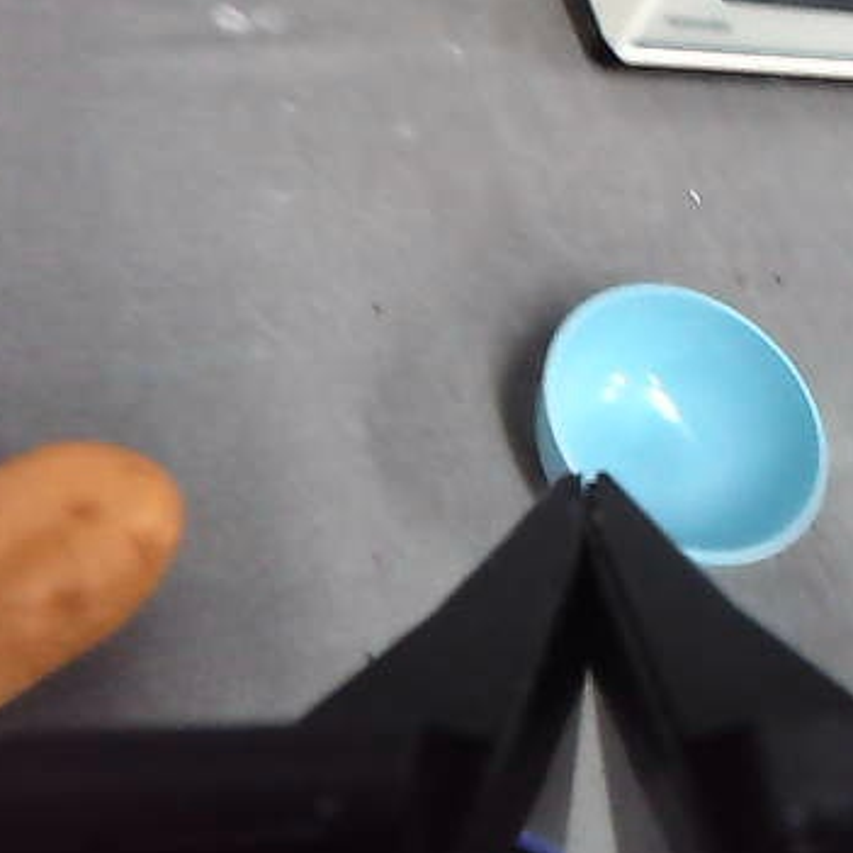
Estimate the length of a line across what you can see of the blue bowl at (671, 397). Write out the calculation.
True size ~ 12.1 cm
Edges: (552, 344), (822, 494)
Size in the image = sqrt((822 - 552)**2 + (494 - 344)**2) = 309 px
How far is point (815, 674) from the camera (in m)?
0.085
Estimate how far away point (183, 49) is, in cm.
51.0
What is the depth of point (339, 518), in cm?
41.2
